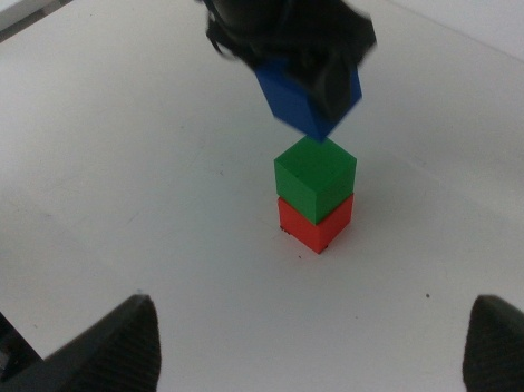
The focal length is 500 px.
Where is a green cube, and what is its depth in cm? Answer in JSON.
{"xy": [316, 165], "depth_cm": 40.0}
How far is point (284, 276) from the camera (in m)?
0.46
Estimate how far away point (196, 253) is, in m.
0.48
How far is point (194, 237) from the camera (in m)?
0.49
